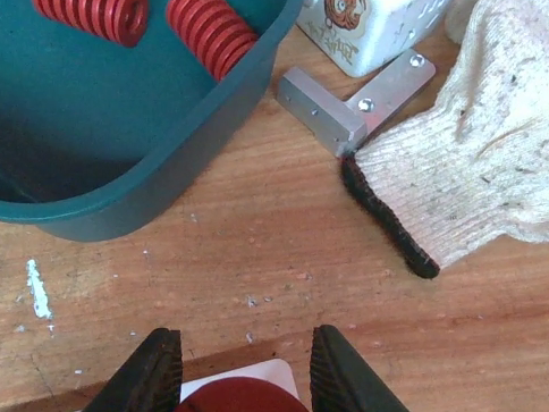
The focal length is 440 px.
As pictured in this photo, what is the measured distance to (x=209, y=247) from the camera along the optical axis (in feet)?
0.635

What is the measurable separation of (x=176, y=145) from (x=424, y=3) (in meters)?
0.136

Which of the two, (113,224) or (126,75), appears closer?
(113,224)

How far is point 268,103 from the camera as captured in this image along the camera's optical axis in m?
0.223

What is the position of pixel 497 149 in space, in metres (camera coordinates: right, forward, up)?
(0.095, 0.193, 0.024)

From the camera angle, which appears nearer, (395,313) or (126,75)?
(395,313)

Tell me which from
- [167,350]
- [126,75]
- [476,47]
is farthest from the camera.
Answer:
[126,75]

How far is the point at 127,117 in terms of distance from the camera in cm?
21.1

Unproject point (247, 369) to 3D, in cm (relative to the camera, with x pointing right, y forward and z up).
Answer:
(-1.0, 16.4, -6.1)

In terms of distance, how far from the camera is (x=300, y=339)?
18.2 cm

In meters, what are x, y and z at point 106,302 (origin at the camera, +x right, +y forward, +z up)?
(-0.071, 0.181, -0.041)

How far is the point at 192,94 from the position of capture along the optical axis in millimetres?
217

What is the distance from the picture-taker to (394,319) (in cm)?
18.8

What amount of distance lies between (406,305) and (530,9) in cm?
13.4

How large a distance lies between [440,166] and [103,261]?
0.153 metres

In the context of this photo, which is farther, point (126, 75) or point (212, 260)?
point (126, 75)

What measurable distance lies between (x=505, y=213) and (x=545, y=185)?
0.021m

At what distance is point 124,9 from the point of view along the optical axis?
0.670 feet

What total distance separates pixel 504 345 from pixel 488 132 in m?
0.088

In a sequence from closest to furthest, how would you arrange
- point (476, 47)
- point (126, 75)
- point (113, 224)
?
point (113, 224)
point (476, 47)
point (126, 75)

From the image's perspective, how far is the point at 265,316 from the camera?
185 mm

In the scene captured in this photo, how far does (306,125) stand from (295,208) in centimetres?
4.2

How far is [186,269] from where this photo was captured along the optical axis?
18.9 centimetres
